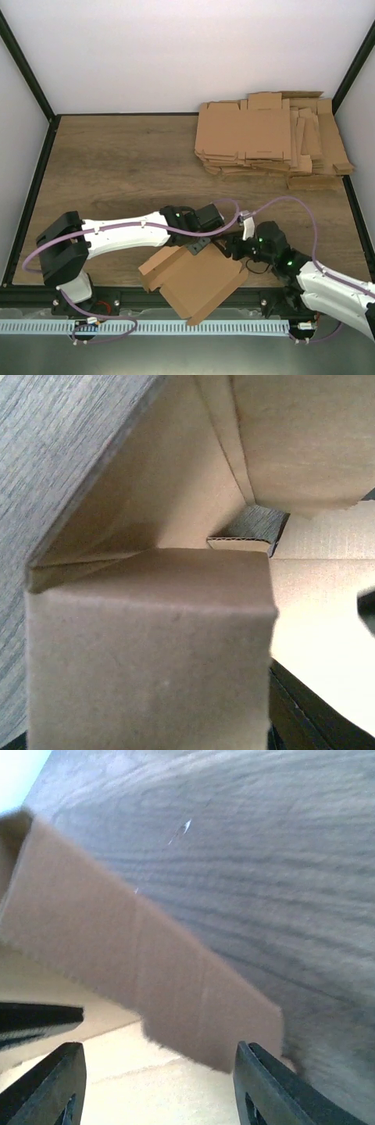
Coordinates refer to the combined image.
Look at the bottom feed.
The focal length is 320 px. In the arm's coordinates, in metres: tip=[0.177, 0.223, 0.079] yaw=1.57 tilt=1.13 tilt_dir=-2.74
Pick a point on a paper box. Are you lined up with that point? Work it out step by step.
Paper box: pixel (124, 947)
Going straight down, the gripper lands at: (260, 1087)
Error right in the picture ≈ 0.010 m (measured in the arm's xy plane; from this camera angle, the point appears left of the landing spot)
Error up in the picture ≈ 0.024 m
Picture right, in the arm's axes = (cos(yaw), sin(yaw)) = (cos(1.57), sin(1.57)) = (0.001, 1.000)
Picture up, in the arm's axes = (-sin(yaw), cos(yaw)) = (-1.000, 0.001)
Move = error right * picture right + error up * picture up = 0.010 * (0.001, 1.000) + 0.024 * (-1.000, 0.001) = (-0.024, 0.010) m
New position = tip + move = (0.177, 0.223) + (-0.024, 0.010) = (0.153, 0.233) m
Length of the move = sqrt((-0.024)^2 + 0.010^2) = 0.026 m
Lined up (within 0.02 m)? 0.026 >= 0.02, so no
